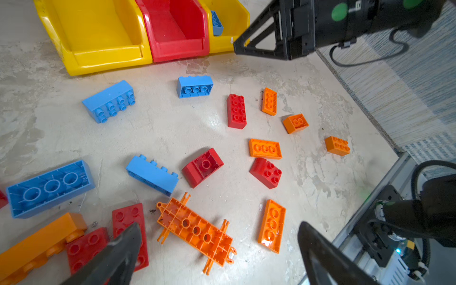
Question: Is the orange brick @ <269, 239> left or right of the fingertips from this viewpoint?
Answer: Right

Question: For reaching the orange brick @ <269, 239>, does the blue brick @ <40, 193> go up or down in the picture?
Answer: Down

Question: The orange brick @ <269, 239> doesn't move. Which way, right or left, does the blue brick @ <40, 193> need to travel in the image to reach it?
Answer: Right

